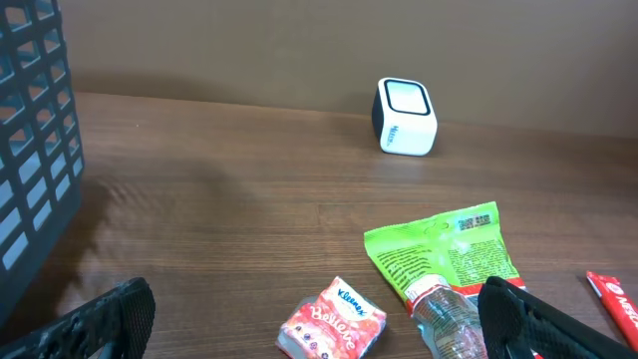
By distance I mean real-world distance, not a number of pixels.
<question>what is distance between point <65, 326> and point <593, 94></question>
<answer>92.1 centimeters</answer>
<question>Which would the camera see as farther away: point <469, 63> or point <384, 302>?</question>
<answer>point <469, 63></answer>
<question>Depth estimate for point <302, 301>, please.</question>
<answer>28.2 centimeters</answer>
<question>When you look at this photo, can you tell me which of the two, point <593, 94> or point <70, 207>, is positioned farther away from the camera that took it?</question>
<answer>point <593, 94></answer>
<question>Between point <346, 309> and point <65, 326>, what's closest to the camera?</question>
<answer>point <65, 326></answer>
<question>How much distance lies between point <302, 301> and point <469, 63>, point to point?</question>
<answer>55.7 centimeters</answer>
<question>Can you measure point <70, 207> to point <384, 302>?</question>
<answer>31.1 centimeters</answer>
